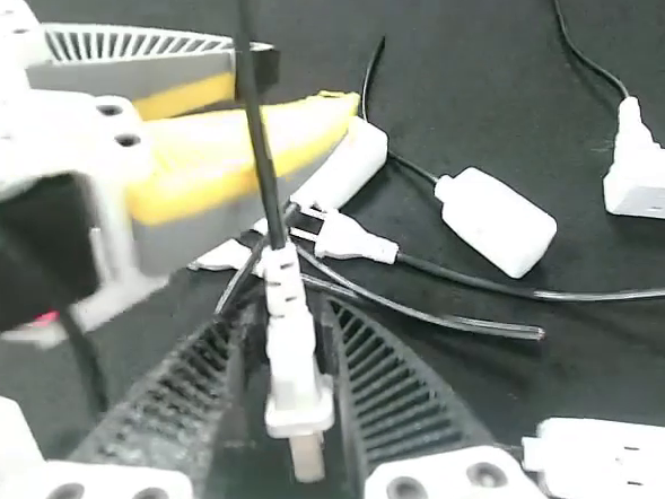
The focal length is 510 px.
Which one is deeper in the image, the white two-prong plug at (295, 397) or point (423, 311)? Use a full sentence.
Between the white two-prong plug at (295, 397) and point (423, 311), the one that lies farther from the camera is point (423, 311).
please estimate depth for point (262, 427)
Use centimeters. Tell me briefly.
Point (262, 427) has a depth from the camera of 21.7 centimetres.
What distance separates point (397, 347) from the camera in centimeters? Tell me briefly.
The distance from the camera to point (397, 347) is 10.8 centimetres.
How far is the white two-prong plug at (295, 397) to point (262, 427) in centimeters? Use a full sentence.
Between the white two-prong plug at (295, 397) and point (262, 427), the distance is 10.7 centimetres.
Identify whichever of point (559, 400) and point (595, 107) lies farther from the camera. Use a full sentence.
Between point (559, 400) and point (595, 107), the more distant from the lens is point (595, 107).
How far is point (155, 391) to point (559, 400) in centimeters? Tell me briefly.
The distance separating point (155, 391) and point (559, 400) is roughly 17.8 centimetres.
